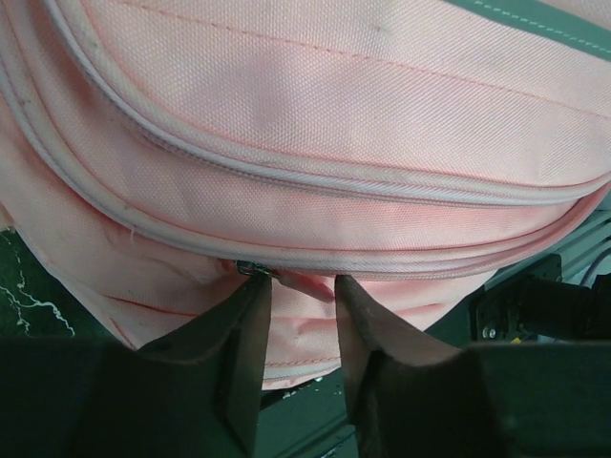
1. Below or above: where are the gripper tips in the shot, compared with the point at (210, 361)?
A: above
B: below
A
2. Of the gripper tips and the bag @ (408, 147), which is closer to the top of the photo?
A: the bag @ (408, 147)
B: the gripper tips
A
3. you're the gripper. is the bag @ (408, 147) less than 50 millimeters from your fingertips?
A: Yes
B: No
B
